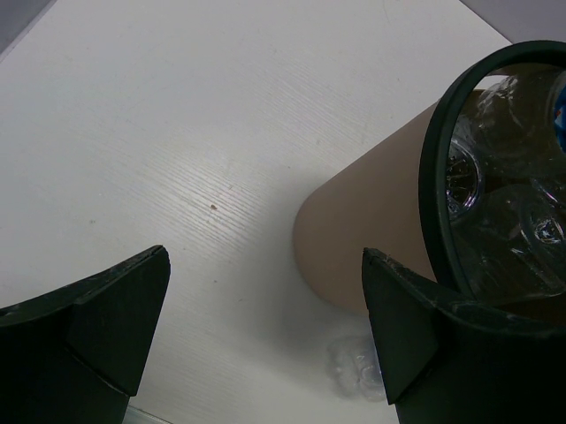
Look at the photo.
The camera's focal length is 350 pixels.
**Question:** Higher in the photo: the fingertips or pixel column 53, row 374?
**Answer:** the fingertips

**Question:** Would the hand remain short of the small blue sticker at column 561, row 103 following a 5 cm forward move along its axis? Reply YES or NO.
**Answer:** YES

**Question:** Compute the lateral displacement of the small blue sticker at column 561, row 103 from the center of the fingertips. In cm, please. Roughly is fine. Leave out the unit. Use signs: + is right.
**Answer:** 17

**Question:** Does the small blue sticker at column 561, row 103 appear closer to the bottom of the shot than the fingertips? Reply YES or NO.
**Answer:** NO

